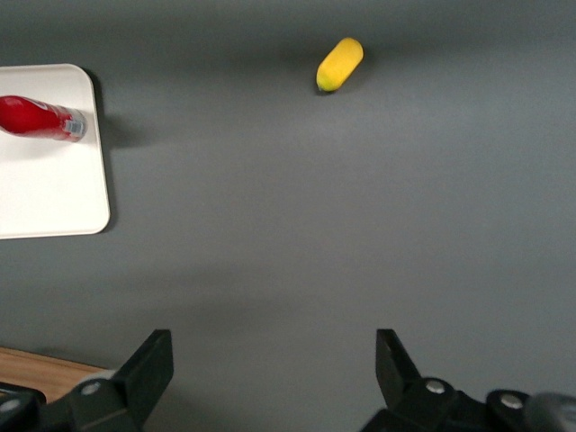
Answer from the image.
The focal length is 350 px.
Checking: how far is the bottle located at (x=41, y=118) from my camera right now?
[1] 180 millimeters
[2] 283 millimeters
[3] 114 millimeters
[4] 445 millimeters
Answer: 4
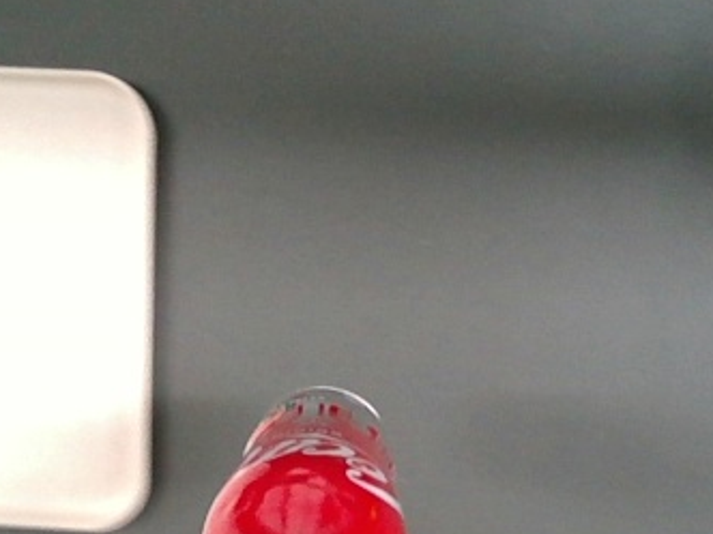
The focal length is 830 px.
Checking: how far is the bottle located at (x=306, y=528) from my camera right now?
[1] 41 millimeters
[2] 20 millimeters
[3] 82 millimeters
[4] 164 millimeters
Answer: 4
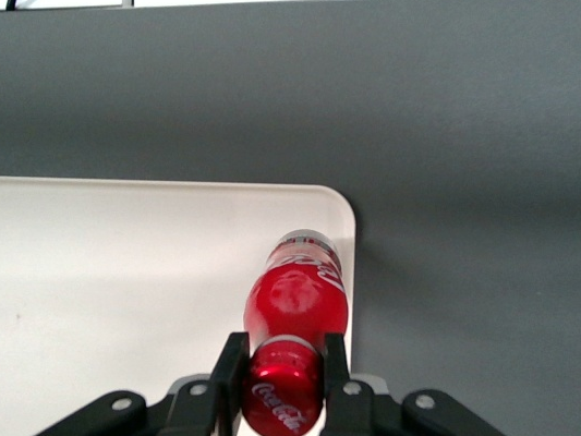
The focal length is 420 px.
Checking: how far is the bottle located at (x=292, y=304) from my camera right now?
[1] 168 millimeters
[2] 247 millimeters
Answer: 1
